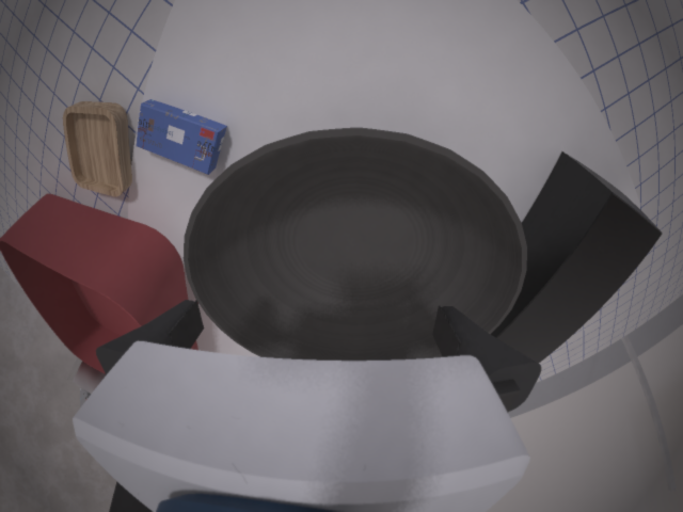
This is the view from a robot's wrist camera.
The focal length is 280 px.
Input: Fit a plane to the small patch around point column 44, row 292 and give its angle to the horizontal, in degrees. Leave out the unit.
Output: 90
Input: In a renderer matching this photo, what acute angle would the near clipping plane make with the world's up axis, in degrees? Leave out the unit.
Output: 48
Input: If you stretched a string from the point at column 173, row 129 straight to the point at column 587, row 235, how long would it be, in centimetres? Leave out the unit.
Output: 24.1
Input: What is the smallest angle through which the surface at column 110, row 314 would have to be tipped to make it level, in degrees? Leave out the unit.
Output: 0
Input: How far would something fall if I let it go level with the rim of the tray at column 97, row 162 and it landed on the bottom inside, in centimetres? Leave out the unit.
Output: 0.8
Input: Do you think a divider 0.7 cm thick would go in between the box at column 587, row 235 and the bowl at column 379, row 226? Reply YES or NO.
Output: YES.
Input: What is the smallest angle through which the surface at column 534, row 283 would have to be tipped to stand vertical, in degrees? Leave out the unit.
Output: 0
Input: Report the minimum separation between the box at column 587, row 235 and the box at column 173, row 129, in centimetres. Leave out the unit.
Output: 20.4
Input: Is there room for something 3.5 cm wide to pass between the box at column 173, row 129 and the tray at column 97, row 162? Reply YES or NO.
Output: NO.
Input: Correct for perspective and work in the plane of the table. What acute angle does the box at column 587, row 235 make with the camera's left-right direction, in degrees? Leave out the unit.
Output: 78
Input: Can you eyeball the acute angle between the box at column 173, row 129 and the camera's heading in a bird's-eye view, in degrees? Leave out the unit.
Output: 67
